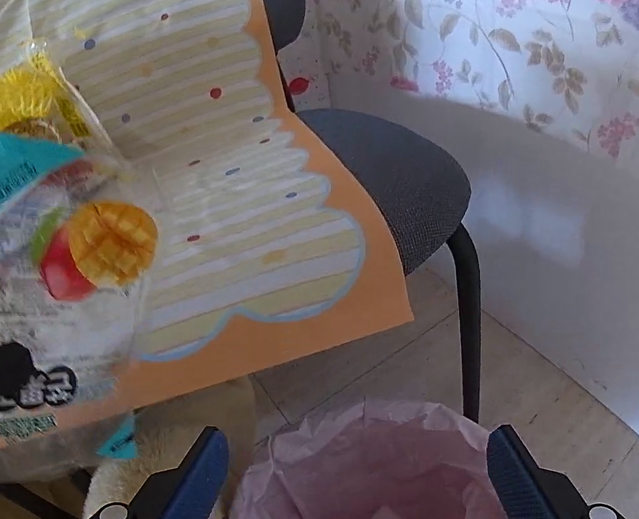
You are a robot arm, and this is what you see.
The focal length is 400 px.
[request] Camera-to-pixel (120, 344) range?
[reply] Looks like 150 mm.
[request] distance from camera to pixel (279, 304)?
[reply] That's 230 mm.
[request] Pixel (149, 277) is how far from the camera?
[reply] Roughly 257 mm.
